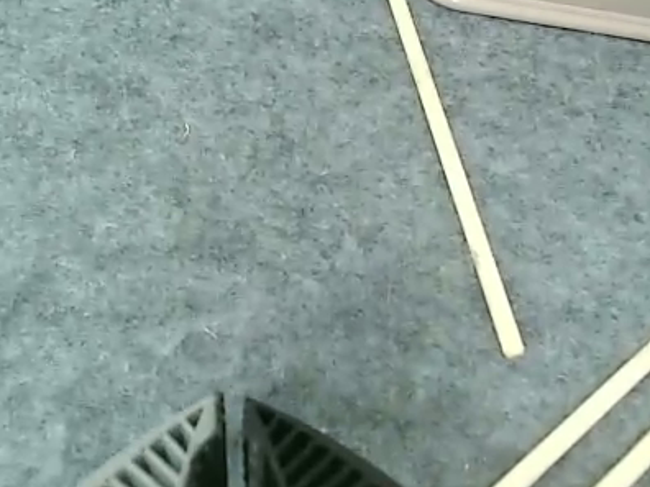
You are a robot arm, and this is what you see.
Let me know the depth of the single chopstick located at (445, 146). The single chopstick located at (445, 146) sits 201 millimetres from the camera.
Need to know how much deeper point (219, 105) is than point (76, 417). Taking point (76, 417) as the reference, point (219, 105) is farther away by 41 millimetres.
What is the depth value of point (416, 332)? Point (416, 332) has a depth from the camera of 172 millimetres.
If you measured straight from the single chopstick located at (445, 146) to point (442, 210) with a ruler, what would you get? The distance from the single chopstick located at (445, 146) to point (442, 210) is 20 millimetres.
How far away from the viewer does point (442, 210) sit? From where the picture was taken, point (442, 210) is about 191 millimetres away.
Between point (207, 289) and point (522, 138), which is at greater depth? Between point (522, 138) and point (207, 289), the one that lies farther from the camera is point (522, 138).
